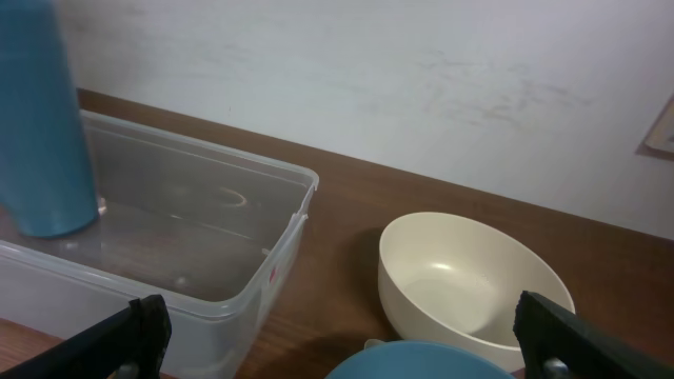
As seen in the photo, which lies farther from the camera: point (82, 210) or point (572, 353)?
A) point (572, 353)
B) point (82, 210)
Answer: B
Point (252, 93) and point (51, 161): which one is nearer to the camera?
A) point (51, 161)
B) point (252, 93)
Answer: A
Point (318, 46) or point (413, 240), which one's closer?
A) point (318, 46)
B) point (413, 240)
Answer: B
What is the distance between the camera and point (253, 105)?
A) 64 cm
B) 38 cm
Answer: A
